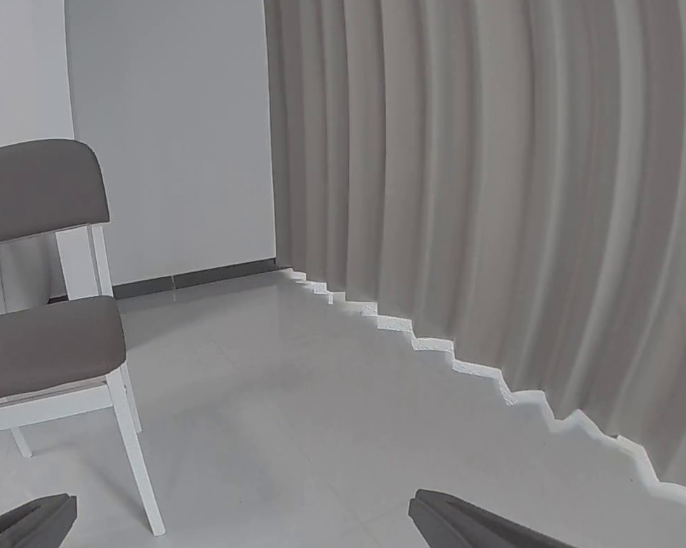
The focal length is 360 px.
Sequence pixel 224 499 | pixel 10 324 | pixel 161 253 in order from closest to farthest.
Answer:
pixel 10 324 → pixel 224 499 → pixel 161 253

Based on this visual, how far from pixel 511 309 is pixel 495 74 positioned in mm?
726

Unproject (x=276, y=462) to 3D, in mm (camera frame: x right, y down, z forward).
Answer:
(-147, 470, 824)

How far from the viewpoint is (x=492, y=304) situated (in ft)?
4.057

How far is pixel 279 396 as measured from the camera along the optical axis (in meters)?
1.099

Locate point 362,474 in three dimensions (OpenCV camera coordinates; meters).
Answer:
(0.068, 0.478, 0.815)

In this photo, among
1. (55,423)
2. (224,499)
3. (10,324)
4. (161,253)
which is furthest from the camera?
(161,253)

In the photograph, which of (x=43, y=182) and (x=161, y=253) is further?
(x=161, y=253)

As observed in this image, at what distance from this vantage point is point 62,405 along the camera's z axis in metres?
0.412

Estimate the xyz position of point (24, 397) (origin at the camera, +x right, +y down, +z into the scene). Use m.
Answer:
(-0.467, 0.179, 0.381)

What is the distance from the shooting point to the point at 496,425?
1.026 metres

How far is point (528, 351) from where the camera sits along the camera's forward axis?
110.6 centimetres

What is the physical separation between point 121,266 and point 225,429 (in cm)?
136.8

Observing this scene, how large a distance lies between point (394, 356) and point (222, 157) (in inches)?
58.63

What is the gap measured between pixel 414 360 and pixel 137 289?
156.7 centimetres

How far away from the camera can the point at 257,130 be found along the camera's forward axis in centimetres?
213.0

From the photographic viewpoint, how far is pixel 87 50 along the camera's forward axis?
1.461 meters

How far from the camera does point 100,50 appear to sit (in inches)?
59.09

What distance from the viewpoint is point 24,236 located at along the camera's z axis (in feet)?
1.906

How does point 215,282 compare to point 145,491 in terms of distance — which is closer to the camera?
point 145,491

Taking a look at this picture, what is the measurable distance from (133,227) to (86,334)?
1.542 metres

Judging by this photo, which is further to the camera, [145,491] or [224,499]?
[224,499]

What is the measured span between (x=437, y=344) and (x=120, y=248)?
1696mm
